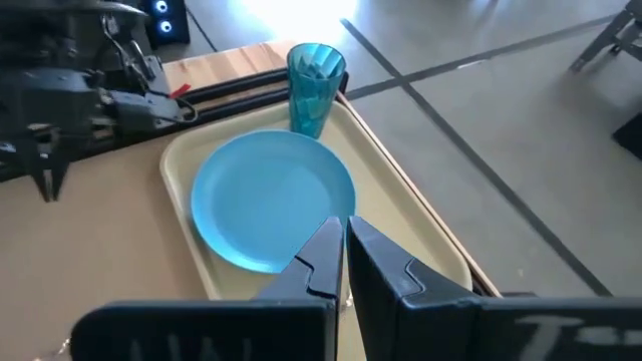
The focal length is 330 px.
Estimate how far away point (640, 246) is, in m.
1.76
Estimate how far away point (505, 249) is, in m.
1.64
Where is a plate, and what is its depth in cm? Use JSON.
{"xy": [273, 182], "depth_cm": 54.5}
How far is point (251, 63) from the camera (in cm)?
71.4
